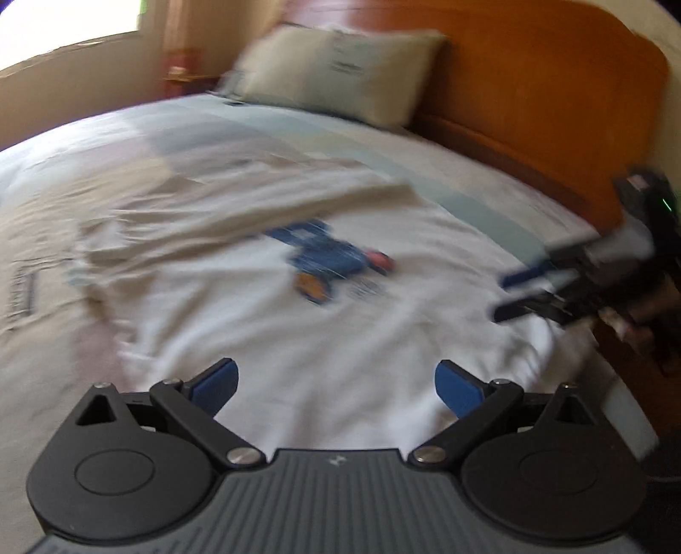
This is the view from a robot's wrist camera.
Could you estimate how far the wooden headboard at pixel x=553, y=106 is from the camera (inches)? around 22.5 inches
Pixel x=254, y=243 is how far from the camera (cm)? around 30.7 centimeters
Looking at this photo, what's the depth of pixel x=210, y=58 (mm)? around 1774 millimeters
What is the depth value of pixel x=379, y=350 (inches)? around 9.1 inches
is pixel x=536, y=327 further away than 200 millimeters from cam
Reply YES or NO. YES
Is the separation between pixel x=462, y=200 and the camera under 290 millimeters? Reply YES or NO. NO
